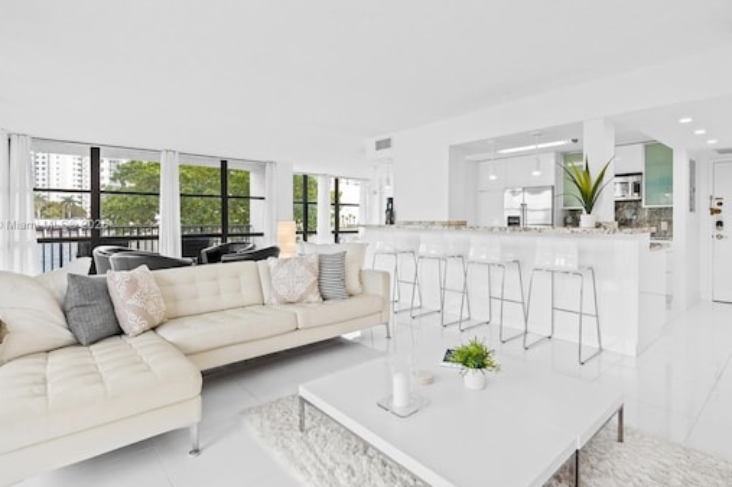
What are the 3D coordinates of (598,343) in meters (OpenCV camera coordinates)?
(2.13, 0.91, 3.77)

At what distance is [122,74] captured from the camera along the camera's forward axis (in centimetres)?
387

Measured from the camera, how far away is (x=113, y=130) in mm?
6310

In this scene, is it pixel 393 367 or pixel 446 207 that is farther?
pixel 446 207

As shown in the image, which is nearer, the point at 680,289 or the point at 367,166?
the point at 680,289

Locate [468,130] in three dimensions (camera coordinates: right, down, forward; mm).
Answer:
(1297, -1426, 5142)

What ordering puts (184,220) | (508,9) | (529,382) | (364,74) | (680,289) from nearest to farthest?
(529,382) → (508,9) → (364,74) → (680,289) → (184,220)

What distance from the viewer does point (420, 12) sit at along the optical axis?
264 cm

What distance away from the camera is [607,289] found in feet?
12.4

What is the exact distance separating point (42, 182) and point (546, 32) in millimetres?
8027

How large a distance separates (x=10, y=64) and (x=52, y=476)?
3.47 meters

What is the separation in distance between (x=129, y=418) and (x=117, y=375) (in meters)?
0.21

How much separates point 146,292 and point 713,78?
14.7 ft

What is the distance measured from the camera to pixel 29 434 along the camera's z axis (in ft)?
5.59

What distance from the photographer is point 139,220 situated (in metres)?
8.09

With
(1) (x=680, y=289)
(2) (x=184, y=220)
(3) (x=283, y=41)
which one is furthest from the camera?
(2) (x=184, y=220)

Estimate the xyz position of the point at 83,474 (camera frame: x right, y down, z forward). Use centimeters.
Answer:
(-128, 104, 201)

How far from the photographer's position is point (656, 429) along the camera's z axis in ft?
7.42

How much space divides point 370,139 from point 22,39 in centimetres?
434

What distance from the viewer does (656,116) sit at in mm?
3733

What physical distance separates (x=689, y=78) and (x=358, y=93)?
293cm

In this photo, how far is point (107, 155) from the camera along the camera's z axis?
7.74m

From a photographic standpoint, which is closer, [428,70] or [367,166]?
[428,70]
